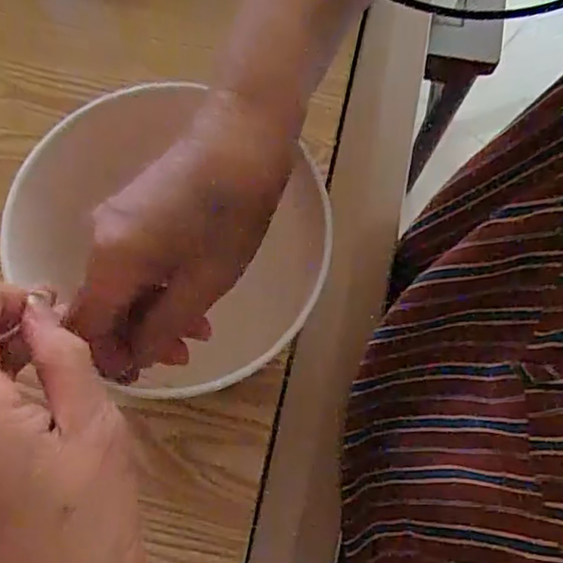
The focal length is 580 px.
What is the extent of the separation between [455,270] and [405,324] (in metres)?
0.052

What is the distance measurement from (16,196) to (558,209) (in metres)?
0.261

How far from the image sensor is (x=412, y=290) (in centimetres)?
35.0

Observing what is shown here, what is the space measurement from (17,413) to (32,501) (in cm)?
2.9

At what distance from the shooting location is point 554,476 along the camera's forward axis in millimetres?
252

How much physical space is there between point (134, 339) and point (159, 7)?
0.328m

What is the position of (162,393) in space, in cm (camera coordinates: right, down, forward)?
(-5.5, 5.2, 26.1)

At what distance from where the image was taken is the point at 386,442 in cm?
37.4

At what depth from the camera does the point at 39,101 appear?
0.452 metres

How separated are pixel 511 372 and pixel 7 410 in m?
0.234

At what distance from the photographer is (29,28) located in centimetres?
46.9

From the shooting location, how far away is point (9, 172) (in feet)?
1.423

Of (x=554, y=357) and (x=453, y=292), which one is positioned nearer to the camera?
(x=554, y=357)

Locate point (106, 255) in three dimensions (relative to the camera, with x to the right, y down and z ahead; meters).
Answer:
(-0.073, -0.010, 0.238)

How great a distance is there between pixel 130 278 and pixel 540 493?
0.203 m

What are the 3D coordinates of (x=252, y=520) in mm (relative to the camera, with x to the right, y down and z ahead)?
(-20, 157, 369)

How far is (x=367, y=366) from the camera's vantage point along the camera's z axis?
0.380 metres

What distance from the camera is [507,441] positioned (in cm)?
29.0

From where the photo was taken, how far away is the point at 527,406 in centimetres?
28.0
